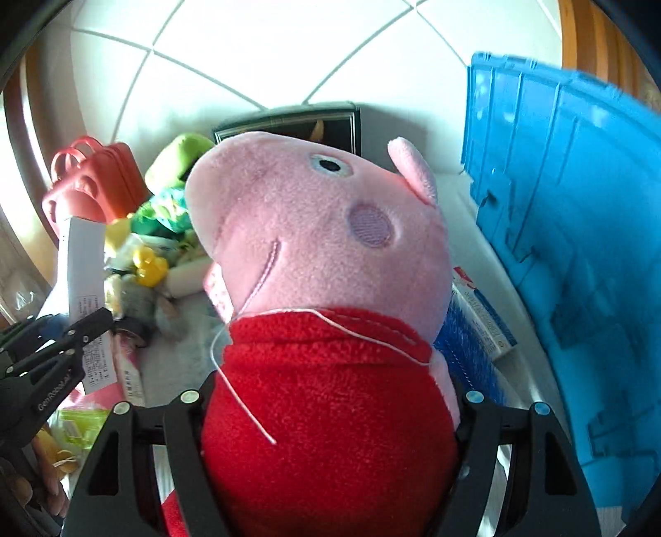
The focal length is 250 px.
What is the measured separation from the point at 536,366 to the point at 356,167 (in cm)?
30.7

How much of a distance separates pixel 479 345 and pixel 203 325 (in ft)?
1.10

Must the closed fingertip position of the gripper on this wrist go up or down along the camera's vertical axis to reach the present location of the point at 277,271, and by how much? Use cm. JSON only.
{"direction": "up", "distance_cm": 3.9}

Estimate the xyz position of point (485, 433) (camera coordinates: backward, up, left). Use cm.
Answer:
(-5.3, -4.5, -4.5)

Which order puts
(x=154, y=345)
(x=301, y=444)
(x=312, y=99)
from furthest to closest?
1. (x=312, y=99)
2. (x=154, y=345)
3. (x=301, y=444)

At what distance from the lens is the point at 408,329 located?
0.08 m

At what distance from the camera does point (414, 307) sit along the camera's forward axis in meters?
0.09

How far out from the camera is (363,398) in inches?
2.45

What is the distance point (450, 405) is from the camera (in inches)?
2.76

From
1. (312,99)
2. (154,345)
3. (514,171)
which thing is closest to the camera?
(514,171)

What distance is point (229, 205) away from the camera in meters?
0.08

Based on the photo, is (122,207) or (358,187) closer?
(358,187)

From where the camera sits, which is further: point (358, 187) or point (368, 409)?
point (358, 187)

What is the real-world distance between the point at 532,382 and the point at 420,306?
25.2 cm

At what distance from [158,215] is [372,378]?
38.1cm

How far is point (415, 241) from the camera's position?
93mm

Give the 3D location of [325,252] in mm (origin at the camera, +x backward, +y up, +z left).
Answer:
(-81, 9, 2)

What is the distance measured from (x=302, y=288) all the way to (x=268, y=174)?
0.05 metres

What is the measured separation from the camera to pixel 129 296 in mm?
257

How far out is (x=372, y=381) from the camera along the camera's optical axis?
2.61 inches

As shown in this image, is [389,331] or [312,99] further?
[312,99]

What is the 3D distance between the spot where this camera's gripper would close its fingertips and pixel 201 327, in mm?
246

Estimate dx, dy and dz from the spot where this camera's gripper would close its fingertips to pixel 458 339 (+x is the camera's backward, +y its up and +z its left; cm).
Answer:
(-11.2, -2.7, -13.5)

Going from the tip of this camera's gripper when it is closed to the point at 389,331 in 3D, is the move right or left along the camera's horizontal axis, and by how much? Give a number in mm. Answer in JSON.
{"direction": "right", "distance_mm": 17}

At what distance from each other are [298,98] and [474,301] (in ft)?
1.72

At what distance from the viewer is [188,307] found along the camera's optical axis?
32.6cm

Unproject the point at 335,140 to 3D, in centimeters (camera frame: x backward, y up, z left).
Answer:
(-41.8, 25.5, -1.0)
